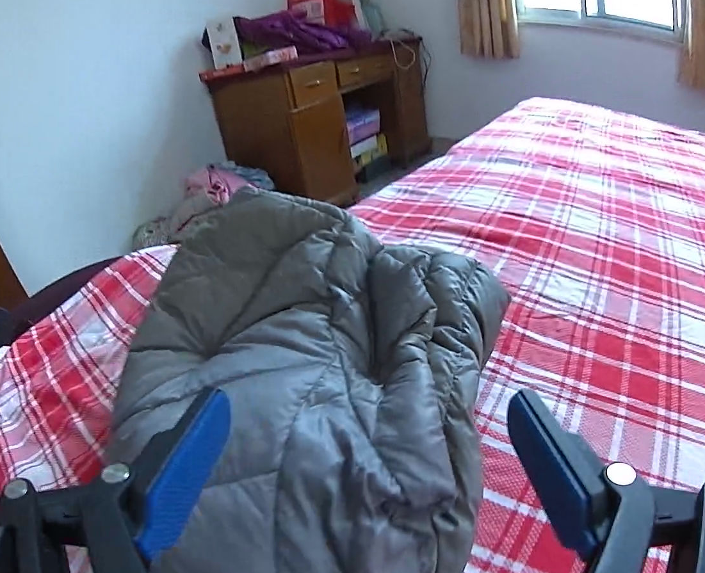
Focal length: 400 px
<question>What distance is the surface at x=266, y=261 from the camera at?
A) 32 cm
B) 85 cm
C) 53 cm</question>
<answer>A</answer>
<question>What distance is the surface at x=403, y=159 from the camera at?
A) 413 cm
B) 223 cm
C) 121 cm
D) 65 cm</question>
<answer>B</answer>
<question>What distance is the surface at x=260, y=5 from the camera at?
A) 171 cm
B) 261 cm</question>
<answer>A</answer>
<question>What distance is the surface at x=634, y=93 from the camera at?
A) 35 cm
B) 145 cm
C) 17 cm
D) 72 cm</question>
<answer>B</answer>
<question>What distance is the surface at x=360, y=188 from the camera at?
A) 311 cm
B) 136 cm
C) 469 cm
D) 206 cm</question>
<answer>D</answer>
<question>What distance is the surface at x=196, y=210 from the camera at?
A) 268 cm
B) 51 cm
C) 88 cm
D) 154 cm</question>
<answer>D</answer>
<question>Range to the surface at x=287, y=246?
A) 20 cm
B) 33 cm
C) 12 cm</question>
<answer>B</answer>
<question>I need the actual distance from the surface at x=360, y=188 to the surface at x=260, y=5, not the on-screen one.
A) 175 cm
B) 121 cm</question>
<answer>B</answer>
